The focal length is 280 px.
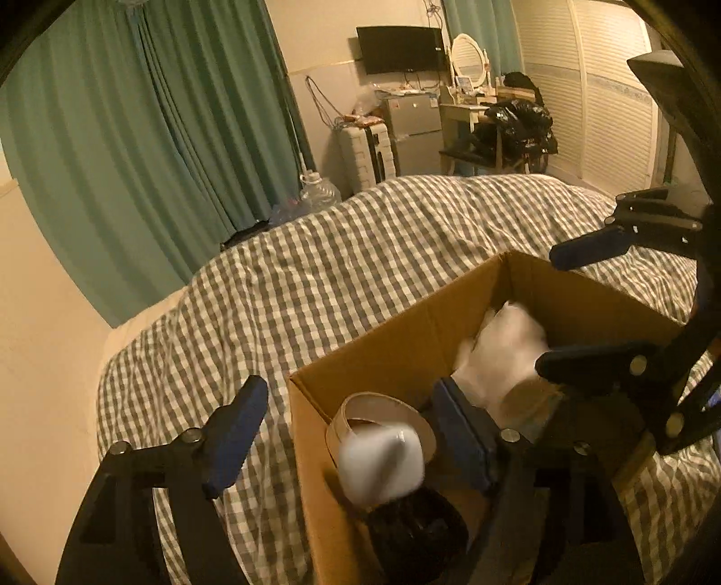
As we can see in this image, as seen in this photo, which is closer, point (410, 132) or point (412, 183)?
point (412, 183)

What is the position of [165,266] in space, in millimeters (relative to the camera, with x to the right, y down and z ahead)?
(-855, -197, 1080)

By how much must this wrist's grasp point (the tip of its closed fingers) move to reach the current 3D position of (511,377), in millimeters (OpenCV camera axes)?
(118, 16, 45)

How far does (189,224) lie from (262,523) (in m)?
1.758

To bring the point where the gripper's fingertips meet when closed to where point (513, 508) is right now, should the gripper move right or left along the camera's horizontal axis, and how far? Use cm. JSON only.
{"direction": "right", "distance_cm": 4.0}

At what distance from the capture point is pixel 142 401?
30.8 cm

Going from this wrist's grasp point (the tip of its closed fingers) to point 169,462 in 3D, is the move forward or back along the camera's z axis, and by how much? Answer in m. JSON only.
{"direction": "back", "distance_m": 0.067}

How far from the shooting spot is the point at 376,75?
5.149 ft

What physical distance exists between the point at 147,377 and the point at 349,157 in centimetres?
184.8

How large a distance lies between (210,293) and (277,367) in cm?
13.7

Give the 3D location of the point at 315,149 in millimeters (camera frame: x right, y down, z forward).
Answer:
(-271, -1245, 1907)

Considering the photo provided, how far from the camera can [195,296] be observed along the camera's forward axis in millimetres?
335

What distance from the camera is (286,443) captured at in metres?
0.237

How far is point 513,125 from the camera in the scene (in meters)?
0.998

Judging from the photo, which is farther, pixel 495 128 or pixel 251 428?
pixel 495 128

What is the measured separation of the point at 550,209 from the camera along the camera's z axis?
0.383 metres

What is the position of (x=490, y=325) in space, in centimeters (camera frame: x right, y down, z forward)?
(12.0, 1.4, 21.8)

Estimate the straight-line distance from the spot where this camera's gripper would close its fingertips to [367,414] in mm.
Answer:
93

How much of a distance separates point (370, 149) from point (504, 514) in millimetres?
1921

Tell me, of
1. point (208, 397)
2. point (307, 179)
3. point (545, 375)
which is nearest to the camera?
point (545, 375)

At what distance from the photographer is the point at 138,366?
1.111ft

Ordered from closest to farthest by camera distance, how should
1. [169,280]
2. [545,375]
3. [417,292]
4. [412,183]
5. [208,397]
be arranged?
[545,375] → [208,397] → [417,292] → [412,183] → [169,280]

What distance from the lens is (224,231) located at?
203.7 centimetres

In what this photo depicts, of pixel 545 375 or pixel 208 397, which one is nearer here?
pixel 545 375

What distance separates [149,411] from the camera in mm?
300

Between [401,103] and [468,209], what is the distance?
1.634m

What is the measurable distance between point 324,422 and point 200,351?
190 millimetres
